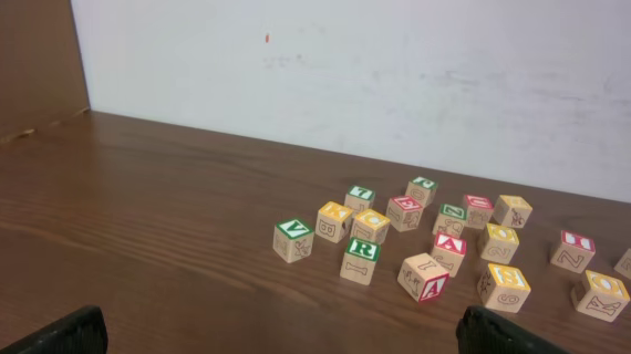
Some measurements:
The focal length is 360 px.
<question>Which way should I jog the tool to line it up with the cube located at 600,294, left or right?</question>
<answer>right</answer>
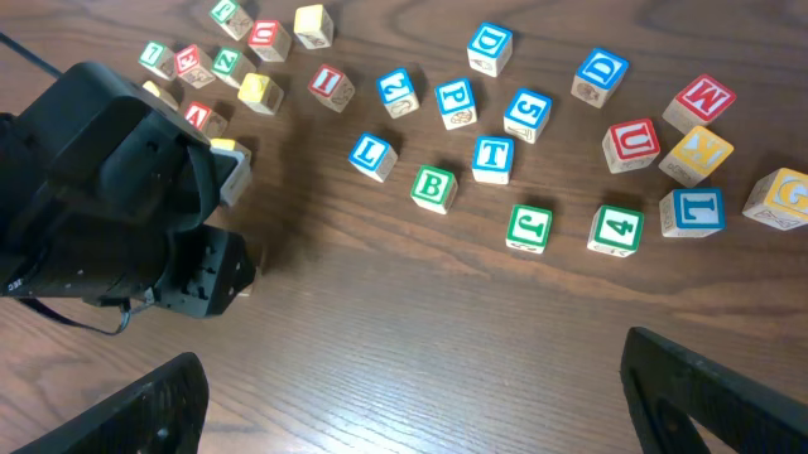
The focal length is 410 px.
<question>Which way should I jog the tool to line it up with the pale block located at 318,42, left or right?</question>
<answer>left</answer>
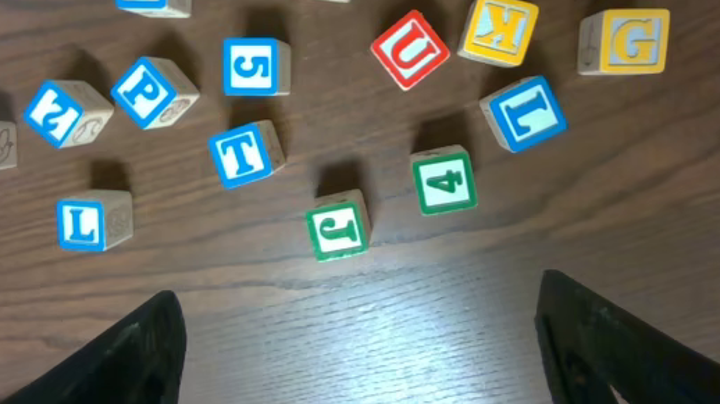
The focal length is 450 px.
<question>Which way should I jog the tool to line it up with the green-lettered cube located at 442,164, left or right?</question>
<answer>right</answer>
